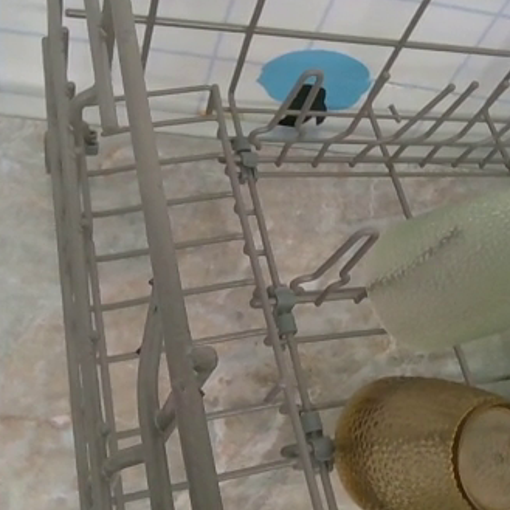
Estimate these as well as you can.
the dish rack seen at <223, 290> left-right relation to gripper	left
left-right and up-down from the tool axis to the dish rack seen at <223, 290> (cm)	left by 3; down by 12
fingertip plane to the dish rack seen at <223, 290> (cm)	27
